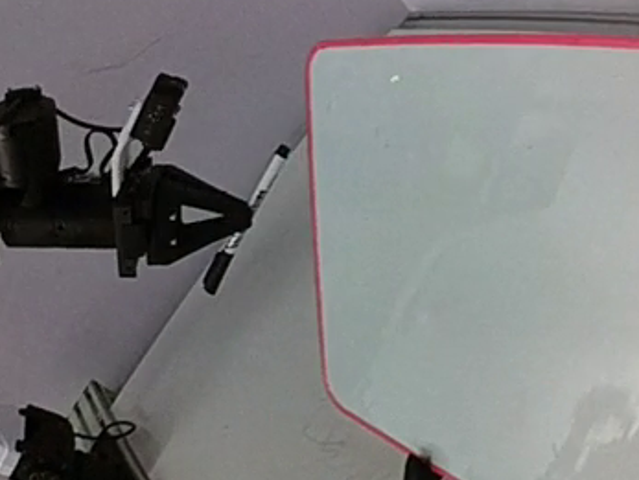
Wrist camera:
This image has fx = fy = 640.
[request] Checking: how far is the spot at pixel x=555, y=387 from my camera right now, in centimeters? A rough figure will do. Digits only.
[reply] 33
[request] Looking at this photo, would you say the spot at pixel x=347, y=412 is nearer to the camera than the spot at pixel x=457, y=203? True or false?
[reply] False
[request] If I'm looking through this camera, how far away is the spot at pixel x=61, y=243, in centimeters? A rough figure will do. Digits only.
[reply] 48
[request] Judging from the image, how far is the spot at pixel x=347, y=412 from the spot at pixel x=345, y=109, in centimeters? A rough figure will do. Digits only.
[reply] 25
